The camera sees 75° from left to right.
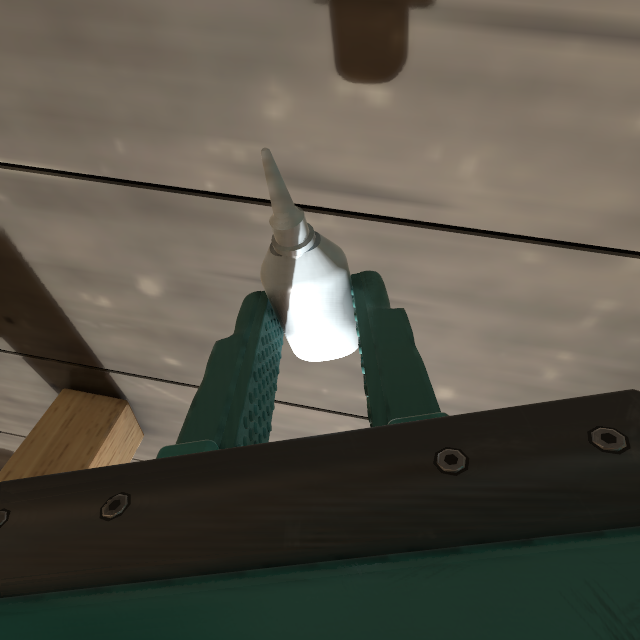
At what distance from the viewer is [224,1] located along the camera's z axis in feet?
0.549

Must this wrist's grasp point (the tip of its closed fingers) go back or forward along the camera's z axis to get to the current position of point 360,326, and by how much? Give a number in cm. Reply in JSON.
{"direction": "back", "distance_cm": 3.7}

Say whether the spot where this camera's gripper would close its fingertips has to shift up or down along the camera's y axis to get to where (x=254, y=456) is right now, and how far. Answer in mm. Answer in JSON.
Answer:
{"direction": "down", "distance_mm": 27}

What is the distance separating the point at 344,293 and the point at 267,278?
26mm

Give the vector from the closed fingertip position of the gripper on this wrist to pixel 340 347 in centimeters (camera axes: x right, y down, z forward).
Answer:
(0.9, 1.6, 0.5)

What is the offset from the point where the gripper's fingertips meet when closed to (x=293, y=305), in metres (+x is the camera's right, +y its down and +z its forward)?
(-0.007, 0.001, -0.017)

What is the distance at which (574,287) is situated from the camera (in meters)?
0.230

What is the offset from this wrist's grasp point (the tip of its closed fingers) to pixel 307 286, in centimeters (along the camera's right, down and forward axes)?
(-0.2, -0.5, -2.4)

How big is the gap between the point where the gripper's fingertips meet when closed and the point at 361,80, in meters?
0.103

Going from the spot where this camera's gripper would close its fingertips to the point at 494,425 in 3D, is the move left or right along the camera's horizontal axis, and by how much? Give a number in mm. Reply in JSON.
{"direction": "right", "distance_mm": 27}

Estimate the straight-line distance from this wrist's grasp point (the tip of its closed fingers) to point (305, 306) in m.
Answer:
0.017

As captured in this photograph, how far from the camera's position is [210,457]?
2.65 inches

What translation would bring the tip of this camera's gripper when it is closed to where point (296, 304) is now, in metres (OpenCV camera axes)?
(-0.006, 0.001, -0.018)

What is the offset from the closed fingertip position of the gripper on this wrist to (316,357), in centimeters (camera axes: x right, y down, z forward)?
(0.0, 2.0, 0.9)

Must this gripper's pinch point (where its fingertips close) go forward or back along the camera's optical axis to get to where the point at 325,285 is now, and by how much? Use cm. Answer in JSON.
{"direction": "back", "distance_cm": 2.3}

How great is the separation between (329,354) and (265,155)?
0.082 metres

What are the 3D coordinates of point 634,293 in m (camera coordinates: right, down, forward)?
(0.173, -0.015, 0.226)

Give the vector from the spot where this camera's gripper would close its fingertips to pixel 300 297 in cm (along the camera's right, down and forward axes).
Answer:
(-0.5, -0.2, -2.0)

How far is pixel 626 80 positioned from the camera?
0.530 feet

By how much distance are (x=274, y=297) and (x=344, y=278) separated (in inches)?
0.93
